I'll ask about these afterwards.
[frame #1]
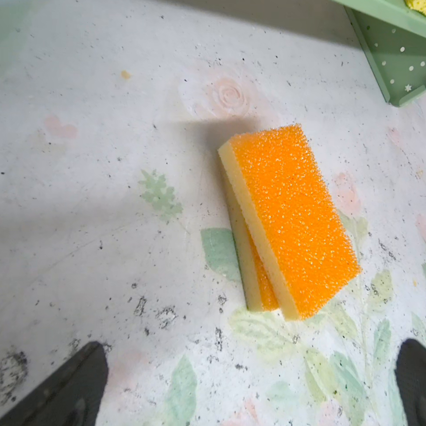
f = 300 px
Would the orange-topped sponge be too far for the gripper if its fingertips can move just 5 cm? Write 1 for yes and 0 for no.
1
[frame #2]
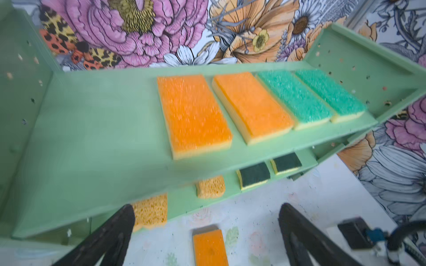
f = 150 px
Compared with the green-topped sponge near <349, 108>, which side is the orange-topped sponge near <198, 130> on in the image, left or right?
left
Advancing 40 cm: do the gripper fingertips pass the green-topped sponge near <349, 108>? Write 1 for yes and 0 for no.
1
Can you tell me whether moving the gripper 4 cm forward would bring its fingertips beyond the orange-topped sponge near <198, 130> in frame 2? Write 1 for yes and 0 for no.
0
